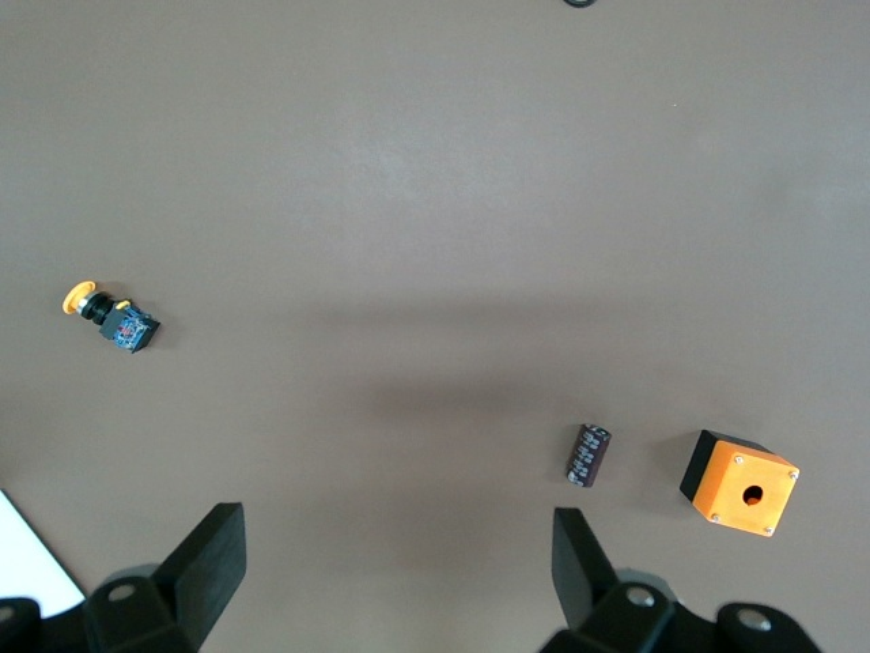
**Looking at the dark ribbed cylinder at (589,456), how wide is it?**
Close to 3.4 centimetres.

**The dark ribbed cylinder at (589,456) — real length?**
Roughly 6.5 centimetres at its longest.

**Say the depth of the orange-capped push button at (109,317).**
Depth: 51.9 centimetres.

